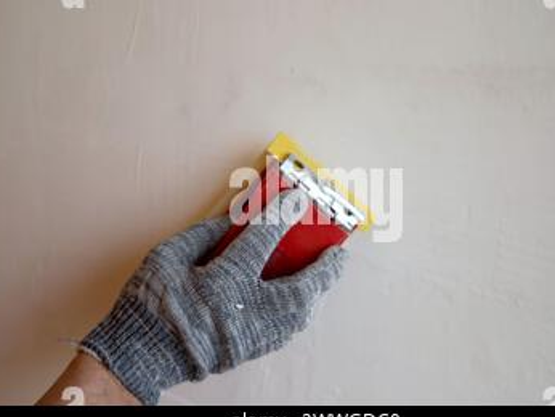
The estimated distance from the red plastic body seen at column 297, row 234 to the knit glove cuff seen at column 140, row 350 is 0.148 meters.
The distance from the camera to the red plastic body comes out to 0.557 meters.
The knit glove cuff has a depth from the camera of 0.506 meters.
